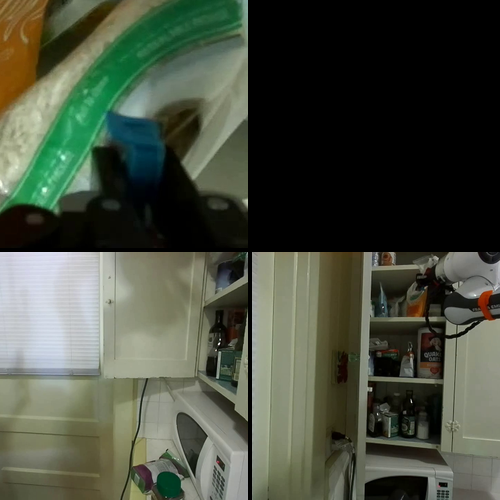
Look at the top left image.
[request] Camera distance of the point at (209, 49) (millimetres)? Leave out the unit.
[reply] 189
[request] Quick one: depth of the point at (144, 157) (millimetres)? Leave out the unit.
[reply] 153
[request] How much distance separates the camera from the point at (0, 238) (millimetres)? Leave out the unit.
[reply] 109
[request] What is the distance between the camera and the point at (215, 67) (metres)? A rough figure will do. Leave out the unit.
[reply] 0.19
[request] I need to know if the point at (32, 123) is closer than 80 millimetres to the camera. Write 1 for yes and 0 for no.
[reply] 0
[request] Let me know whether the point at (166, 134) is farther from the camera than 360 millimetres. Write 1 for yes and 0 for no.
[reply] 0
